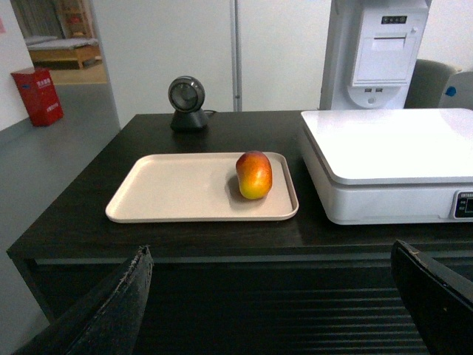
How far is the mango in front of your fingers, counting only the gripper's forward direction? A rough figure will do.
Estimated 13 inches.
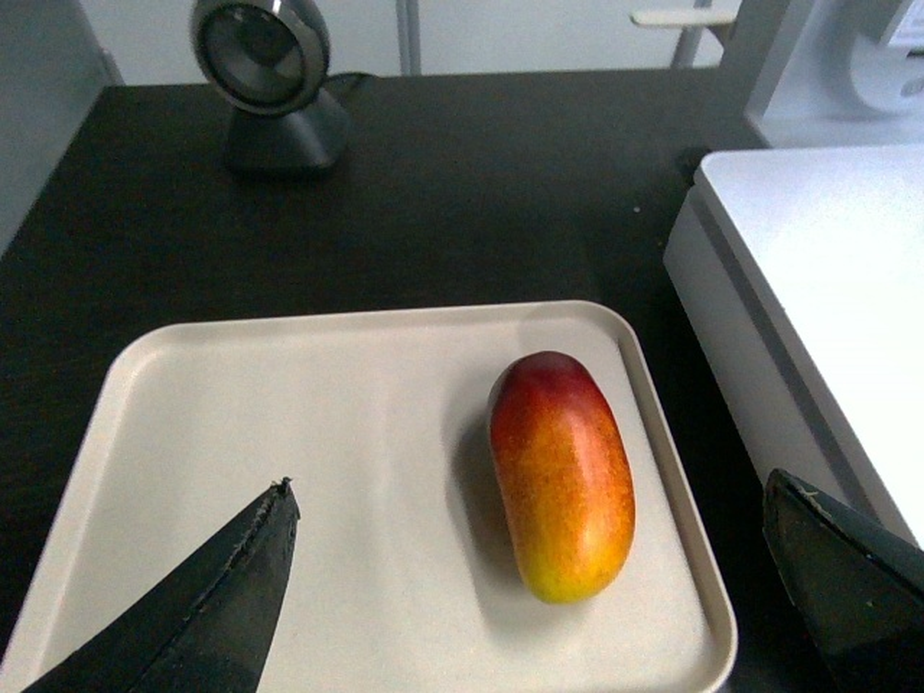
How far is the tray in front of your fingers, counting only the gripper's forward direction? A rough figure will do.
Estimated 7 inches.
